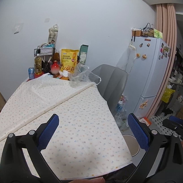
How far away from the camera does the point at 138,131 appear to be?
0.078 metres

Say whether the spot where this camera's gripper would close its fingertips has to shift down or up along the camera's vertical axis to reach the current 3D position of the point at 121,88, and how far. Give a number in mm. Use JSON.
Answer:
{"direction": "up", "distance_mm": 62}

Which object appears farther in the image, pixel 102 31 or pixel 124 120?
pixel 124 120

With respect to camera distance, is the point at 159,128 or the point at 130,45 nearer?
the point at 130,45

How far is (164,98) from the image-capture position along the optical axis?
3.858ft

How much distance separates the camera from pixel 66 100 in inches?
20.44

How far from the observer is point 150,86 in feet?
3.240

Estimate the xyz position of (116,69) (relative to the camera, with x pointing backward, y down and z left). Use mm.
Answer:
(-936, -252, -289)

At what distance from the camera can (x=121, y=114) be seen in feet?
4.261

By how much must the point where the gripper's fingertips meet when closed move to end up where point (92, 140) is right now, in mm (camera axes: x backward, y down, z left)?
(-182, 164, 0)

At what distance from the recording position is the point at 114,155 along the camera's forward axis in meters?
0.254

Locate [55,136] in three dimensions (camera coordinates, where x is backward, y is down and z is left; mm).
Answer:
(-296, 181, 147)

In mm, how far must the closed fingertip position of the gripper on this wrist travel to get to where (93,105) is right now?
390

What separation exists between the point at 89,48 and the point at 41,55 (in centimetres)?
65.0

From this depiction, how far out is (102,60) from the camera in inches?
47.73

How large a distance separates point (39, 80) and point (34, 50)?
49.7 centimetres

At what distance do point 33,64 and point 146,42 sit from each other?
1.590 metres

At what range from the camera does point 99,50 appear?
112.5 cm

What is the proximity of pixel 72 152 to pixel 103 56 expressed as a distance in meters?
1.208

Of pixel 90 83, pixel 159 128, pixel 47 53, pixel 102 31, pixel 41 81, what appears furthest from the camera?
pixel 159 128

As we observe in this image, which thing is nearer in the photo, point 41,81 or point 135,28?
point 41,81

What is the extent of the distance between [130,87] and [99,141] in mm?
1178

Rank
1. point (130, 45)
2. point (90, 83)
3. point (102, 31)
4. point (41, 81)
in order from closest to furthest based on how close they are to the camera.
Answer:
point (41, 81) → point (90, 83) → point (102, 31) → point (130, 45)

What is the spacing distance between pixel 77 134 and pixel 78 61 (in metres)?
0.896

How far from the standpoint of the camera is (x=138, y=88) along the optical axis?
113.8cm

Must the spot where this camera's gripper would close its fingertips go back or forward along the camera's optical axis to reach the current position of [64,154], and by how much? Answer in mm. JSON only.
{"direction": "forward", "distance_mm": 104}

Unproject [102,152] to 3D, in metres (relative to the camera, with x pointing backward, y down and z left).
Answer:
(-0.264, 0.231, -0.041)
